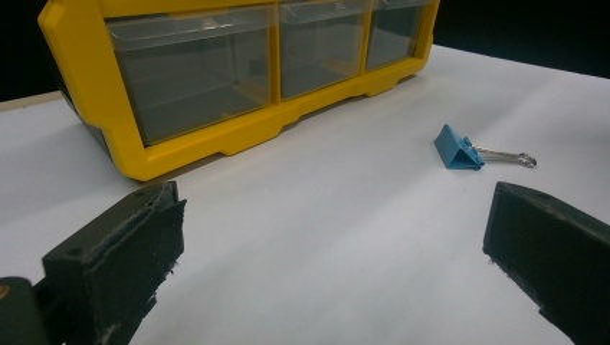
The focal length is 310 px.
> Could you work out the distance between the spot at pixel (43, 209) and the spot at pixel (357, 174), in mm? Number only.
217
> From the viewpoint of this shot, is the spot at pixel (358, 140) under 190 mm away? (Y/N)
N.
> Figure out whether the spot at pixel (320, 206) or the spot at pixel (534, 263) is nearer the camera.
spot at pixel (534, 263)
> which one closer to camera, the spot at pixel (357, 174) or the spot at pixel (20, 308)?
spot at pixel (20, 308)
